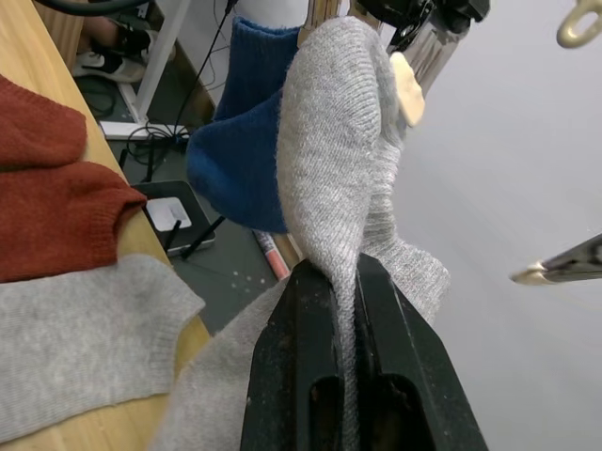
### How far back is the spot at pixel (24, 150) relative to the spot at pixel (217, 428), as seen by the camera? (Unit: m)
Around 0.152 metres deeper.

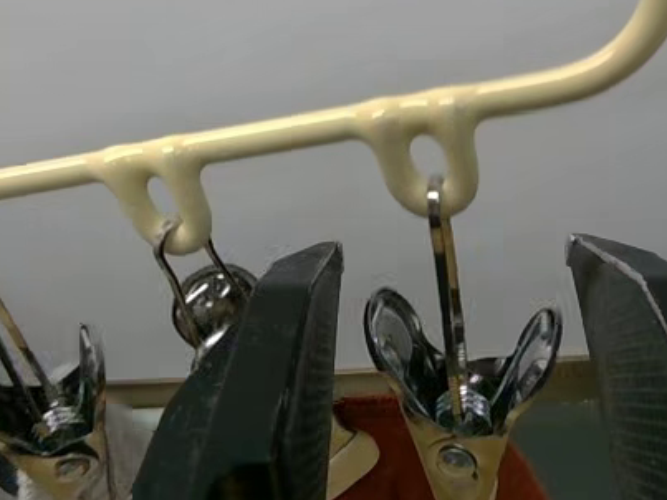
### How far back is the spot at pixel (588, 247) relative to the spot at pixel (313, 331), as seen by the camera? (Unit: m)
Around 0.020 metres deeper.

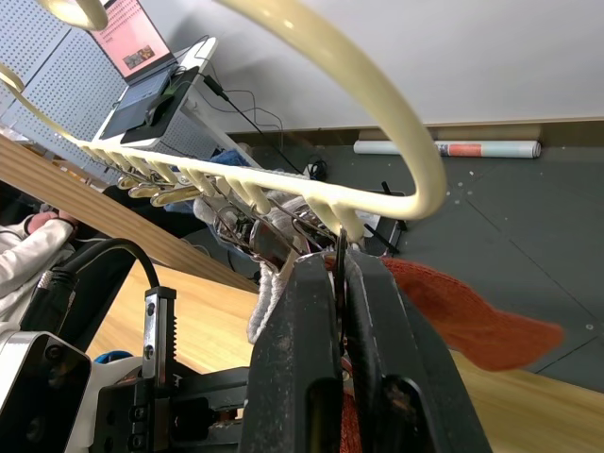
### How far back is the spot at pixel (172, 109) relative to the spot at pixel (266, 23), as seen by the camera? (Unit: m)
Around 0.943 metres deeper.

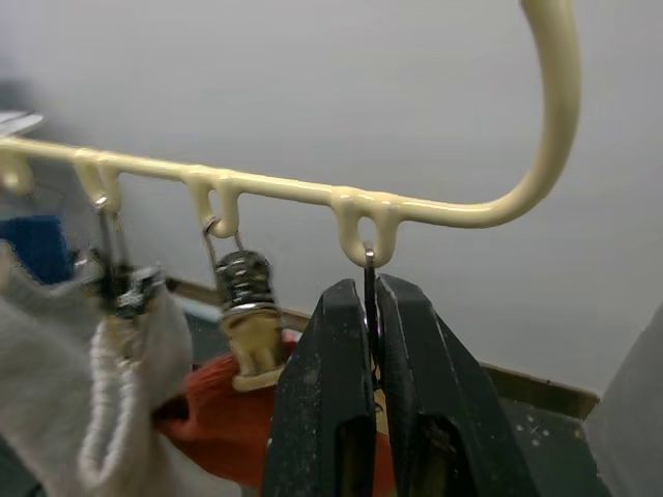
### How far back is the spot at pixel (230, 200) relative to the spot at pixel (298, 413), as seen by the camera? (Unit: m)
Around 0.070 metres deeper.

